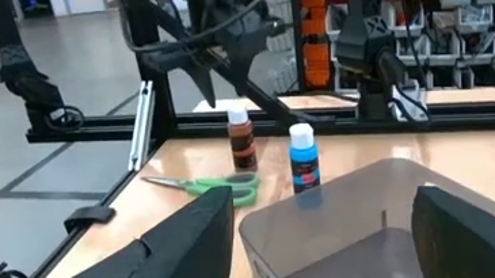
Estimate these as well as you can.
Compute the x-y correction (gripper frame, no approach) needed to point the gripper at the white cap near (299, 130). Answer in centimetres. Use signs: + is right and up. (1.5, -13.1)
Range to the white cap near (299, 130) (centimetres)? 51.8
